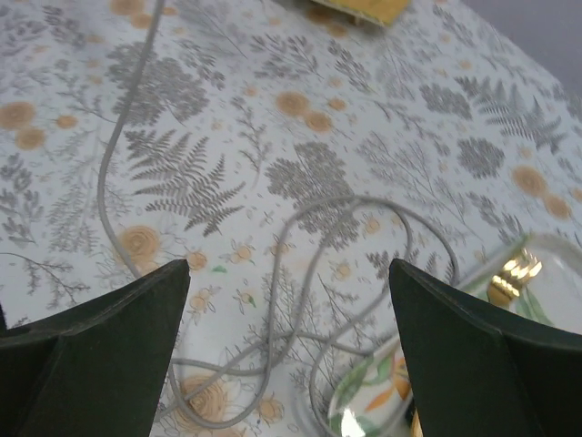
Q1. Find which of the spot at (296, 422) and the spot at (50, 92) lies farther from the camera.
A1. The spot at (50, 92)

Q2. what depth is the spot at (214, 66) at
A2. 44.5 cm

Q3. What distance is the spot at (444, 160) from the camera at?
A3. 40.8 cm

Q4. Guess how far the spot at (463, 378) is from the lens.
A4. 8.4 cm

